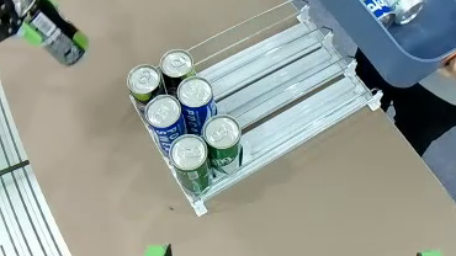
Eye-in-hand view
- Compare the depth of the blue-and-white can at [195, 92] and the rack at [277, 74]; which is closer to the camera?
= blue-and-white can
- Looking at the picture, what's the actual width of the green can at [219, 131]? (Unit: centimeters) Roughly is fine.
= 4
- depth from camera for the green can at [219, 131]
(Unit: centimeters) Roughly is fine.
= 61
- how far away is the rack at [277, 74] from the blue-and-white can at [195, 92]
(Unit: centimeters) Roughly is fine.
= 22
